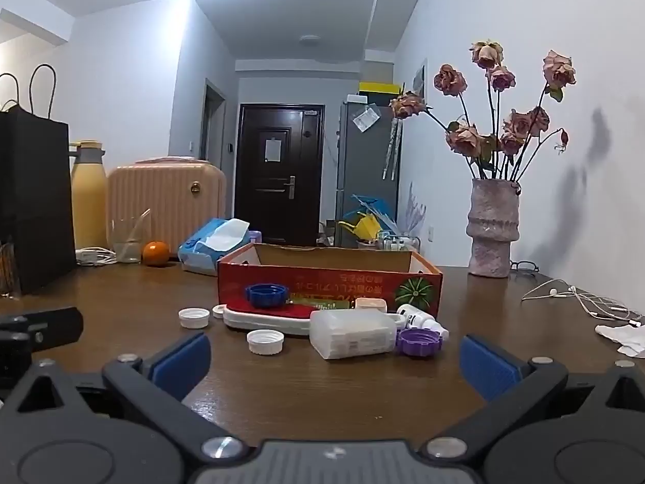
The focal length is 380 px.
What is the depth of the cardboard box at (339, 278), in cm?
56.2
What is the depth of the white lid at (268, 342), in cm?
42.3
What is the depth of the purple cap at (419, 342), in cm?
43.9
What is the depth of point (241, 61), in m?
4.650
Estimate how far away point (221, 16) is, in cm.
330.9
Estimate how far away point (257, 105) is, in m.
5.010
